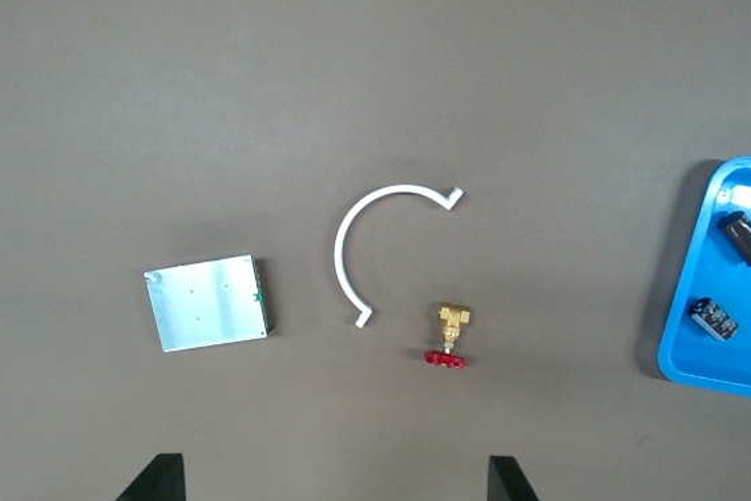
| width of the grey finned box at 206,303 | 131 millimeters |
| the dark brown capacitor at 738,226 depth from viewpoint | 568 millimeters |
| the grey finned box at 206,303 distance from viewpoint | 601 millimeters |
